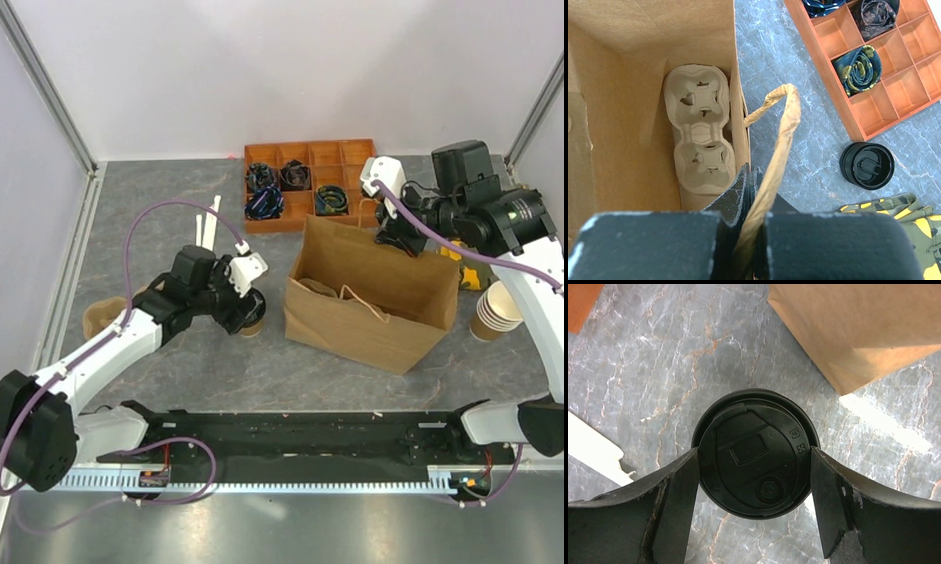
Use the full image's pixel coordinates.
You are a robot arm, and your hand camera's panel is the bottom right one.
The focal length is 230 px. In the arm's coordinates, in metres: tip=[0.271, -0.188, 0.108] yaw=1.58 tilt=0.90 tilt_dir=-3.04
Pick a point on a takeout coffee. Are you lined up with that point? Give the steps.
Takeout coffee: pixel (753, 477)
Spot straight below the gripper: (755, 453)
Offset right in the image ≈ 0.000 m
Offset up in the image ≈ -0.014 m
Image right, in the arm's axes = (cos(yaw), sin(yaw)) = (cos(1.58), sin(1.58)) = (-0.009, 1.000)
Image up, in the arm's axes = (-sin(yaw), cos(yaw)) = (-1.000, -0.009)
Move = offset right × image right + offset up × image up = 0.000 × (-0.009, 1.000) + (-0.014) × (-1.000, -0.009) = (0.014, 0.000) m
Target = tip + move = (0.271, -0.188) + (0.014, 0.000) = (0.285, -0.188) m
Length of the move = √(0.014² + 0.000²) = 0.014 m
Lined up (within 0.02 m)? 0.014 < 0.02, so yes
